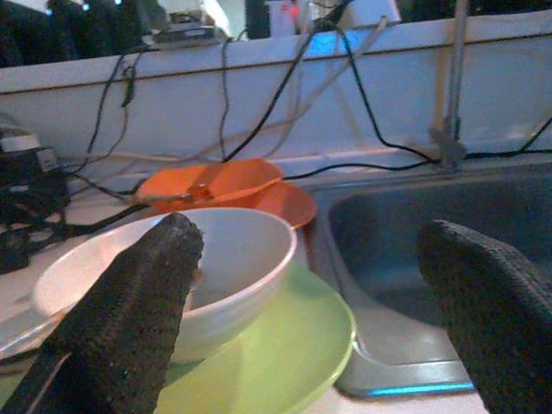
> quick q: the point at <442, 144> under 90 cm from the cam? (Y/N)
Y
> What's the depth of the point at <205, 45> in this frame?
Around 53 cm.
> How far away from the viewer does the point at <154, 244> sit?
8 cm from the camera.
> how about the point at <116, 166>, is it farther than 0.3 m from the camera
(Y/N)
Y
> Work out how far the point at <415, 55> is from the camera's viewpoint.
Its depth is about 55 cm.
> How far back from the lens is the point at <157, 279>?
7 cm or so.
